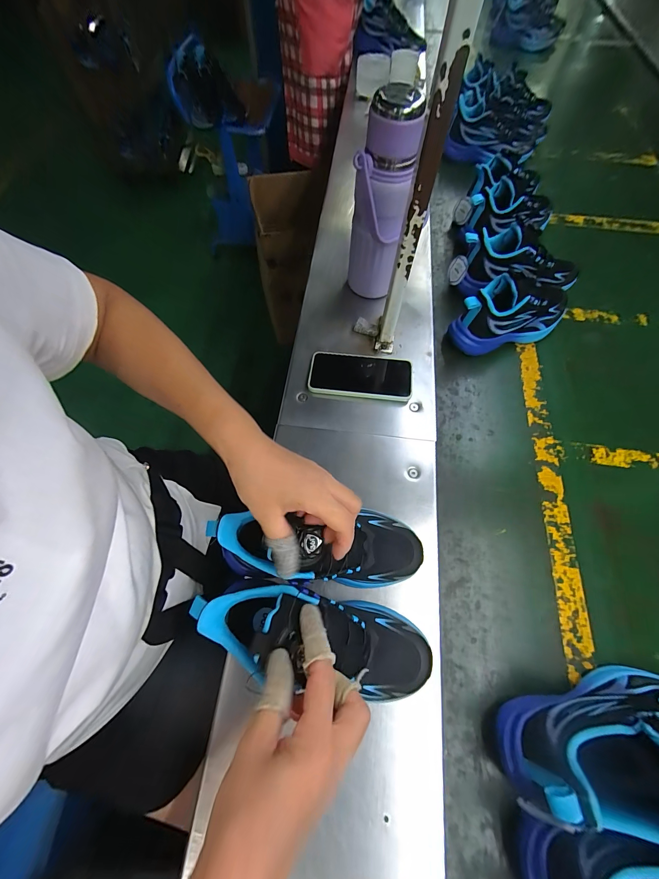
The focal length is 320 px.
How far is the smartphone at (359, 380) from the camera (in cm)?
51.8
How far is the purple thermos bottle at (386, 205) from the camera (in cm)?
48.8
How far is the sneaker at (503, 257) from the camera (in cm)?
59.2
